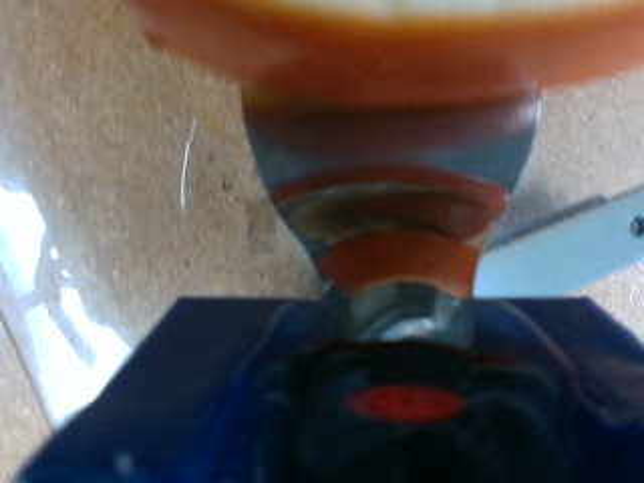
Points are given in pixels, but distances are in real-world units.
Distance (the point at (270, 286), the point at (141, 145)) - 73 mm
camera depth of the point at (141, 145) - 234 mm
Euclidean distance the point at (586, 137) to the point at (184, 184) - 166 mm
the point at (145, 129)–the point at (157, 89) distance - 16 mm
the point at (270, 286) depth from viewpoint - 244 mm
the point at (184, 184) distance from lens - 237 mm
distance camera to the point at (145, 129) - 234 mm
